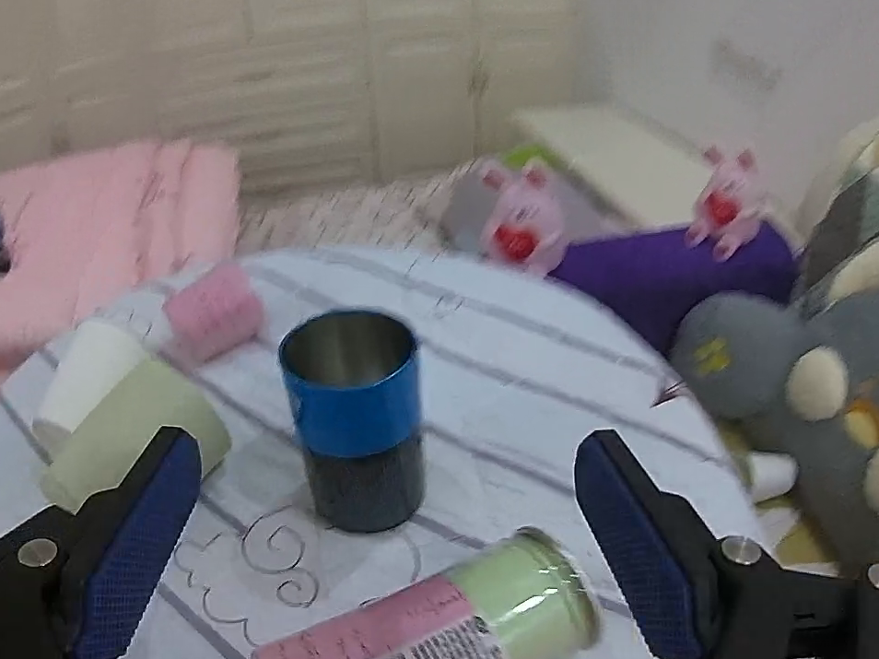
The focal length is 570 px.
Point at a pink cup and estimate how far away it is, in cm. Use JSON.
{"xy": [218, 311], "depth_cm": 40.4}
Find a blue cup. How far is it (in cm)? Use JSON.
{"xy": [372, 387], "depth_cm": 23.8}
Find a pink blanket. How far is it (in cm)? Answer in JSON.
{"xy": [96, 225], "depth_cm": 106.5}
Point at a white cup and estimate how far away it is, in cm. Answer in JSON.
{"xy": [106, 354], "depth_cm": 34.2}
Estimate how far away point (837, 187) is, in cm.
68.7
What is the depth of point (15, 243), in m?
1.005
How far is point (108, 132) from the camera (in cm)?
183.3
